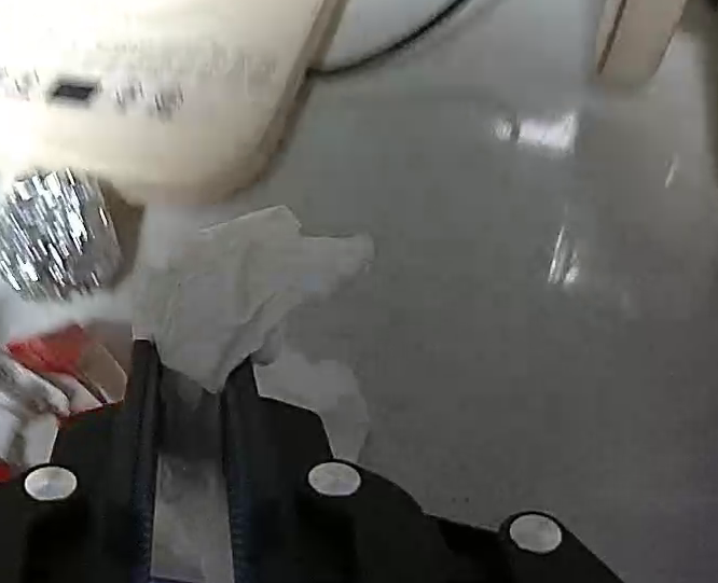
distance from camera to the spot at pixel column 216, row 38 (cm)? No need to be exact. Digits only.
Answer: 25
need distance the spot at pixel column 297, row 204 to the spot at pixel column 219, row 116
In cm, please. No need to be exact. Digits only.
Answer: 4
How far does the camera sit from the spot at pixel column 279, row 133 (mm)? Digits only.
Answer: 245
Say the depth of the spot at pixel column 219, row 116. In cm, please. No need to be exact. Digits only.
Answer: 23
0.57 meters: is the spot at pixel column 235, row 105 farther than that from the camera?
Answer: no
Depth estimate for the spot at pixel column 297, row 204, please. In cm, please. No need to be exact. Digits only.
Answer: 24
